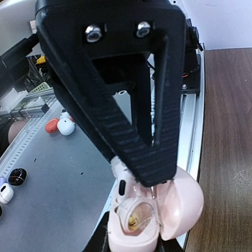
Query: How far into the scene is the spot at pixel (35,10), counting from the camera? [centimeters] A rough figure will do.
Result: approximately 5 cm
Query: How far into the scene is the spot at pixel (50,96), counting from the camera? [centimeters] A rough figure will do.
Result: approximately 68 cm
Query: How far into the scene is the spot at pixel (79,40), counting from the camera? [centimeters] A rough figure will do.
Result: approximately 6 cm
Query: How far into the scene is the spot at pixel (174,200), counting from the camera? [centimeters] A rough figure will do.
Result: approximately 6 cm
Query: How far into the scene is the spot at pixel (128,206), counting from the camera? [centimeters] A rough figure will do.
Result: approximately 7 cm
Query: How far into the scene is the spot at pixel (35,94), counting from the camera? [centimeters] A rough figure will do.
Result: approximately 73 cm
